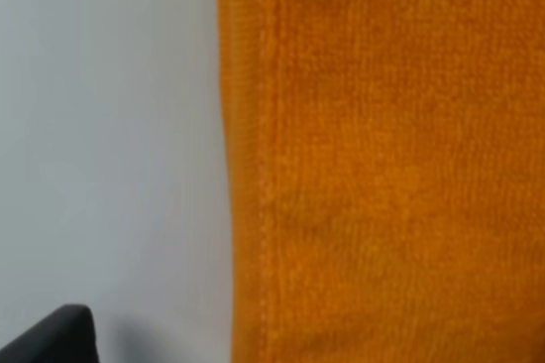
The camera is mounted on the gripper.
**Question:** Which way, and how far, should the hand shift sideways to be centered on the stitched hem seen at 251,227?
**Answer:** 0.6 inches to the left

